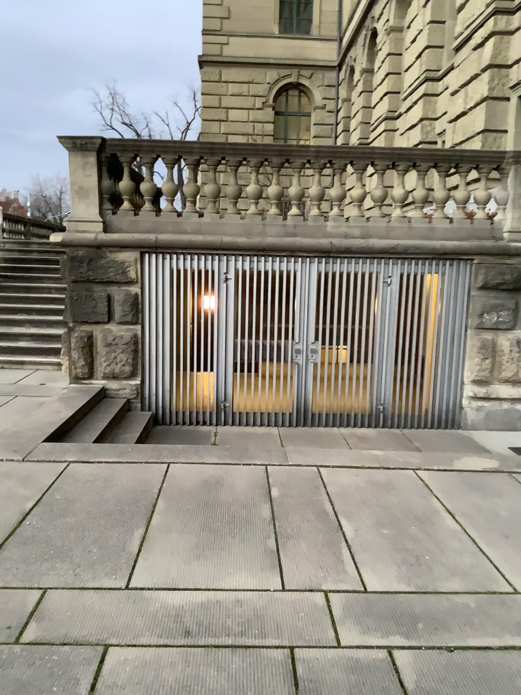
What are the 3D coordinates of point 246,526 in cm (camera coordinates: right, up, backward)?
(-7, -110, -339)

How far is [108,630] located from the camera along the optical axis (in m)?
2.41

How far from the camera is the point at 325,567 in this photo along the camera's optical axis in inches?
116

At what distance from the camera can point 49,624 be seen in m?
2.42

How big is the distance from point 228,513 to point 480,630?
1.58 m

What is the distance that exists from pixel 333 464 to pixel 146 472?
1.43 metres

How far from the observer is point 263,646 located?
2.34 m

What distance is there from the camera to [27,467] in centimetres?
418

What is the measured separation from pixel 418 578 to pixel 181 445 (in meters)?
2.50

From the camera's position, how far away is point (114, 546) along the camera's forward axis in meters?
3.09

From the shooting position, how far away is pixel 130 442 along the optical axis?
4.85m

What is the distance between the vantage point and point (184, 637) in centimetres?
238

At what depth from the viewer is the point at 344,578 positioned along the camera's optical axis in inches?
112

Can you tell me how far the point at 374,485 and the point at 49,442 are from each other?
103 inches

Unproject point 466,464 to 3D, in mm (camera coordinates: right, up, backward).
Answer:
(1625, -975, -4523)

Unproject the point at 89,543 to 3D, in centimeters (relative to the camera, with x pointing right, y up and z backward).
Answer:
(-91, -109, -310)
